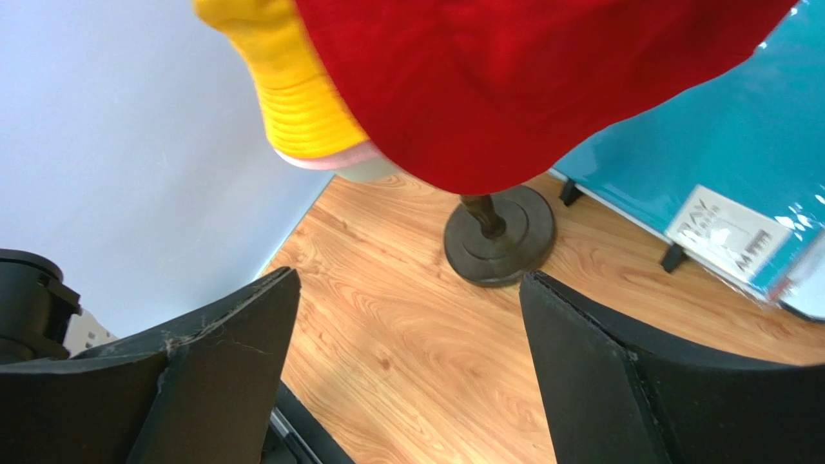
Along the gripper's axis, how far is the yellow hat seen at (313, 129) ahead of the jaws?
Around 14.3cm forward.
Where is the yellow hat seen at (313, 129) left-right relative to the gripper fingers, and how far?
My estimate is 6.1cm to the left.
